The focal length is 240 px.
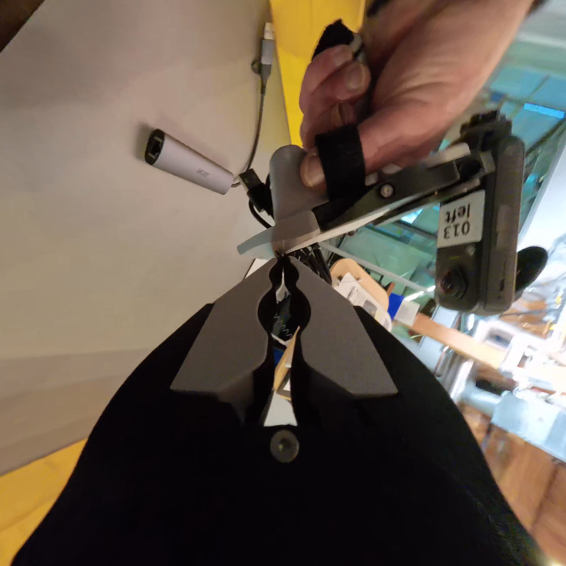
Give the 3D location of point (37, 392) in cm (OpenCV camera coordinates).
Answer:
(-21.9, 9.7, 21.2)

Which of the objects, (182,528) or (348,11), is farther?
(348,11)

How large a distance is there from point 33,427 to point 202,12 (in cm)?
39.0

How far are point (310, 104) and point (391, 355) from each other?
0.510ft

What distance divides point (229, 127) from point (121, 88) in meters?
0.126

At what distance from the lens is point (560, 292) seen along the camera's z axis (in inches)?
109.11

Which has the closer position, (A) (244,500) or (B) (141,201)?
(A) (244,500)

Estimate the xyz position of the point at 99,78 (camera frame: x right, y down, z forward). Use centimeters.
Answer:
(-11.7, -13.0, 15.1)

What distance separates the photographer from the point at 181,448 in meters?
0.049

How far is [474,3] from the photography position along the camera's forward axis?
10.9 centimetres

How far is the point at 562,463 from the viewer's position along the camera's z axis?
2.290 meters

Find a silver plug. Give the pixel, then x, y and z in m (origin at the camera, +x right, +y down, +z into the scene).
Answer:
[267,52], at (-0.017, -0.245, 0.253)

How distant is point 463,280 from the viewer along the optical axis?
0.507 ft

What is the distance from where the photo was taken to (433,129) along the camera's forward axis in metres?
0.126

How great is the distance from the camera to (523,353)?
2310 millimetres

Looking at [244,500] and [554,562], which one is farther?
[554,562]

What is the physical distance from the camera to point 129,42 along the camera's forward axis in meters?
0.156

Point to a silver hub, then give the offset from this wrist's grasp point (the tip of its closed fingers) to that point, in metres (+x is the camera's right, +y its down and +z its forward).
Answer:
[189,166], offset (-0.089, -0.096, 0.074)

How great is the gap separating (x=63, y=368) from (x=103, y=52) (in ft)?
0.834
